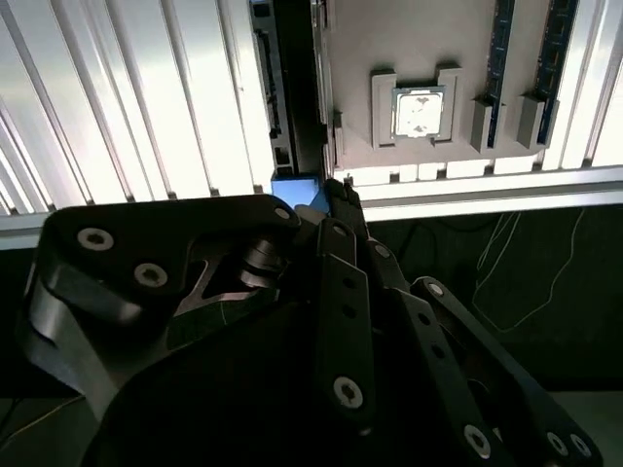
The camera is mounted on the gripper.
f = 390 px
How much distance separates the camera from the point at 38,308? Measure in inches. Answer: ~2.8 in.
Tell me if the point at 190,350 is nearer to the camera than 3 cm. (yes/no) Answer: No.
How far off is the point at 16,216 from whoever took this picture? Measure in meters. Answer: ~0.363 m.
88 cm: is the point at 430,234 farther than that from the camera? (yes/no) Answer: Yes.
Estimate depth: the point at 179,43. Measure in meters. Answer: ~0.283 m.
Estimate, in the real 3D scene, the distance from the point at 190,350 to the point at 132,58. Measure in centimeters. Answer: ~29.1 cm.
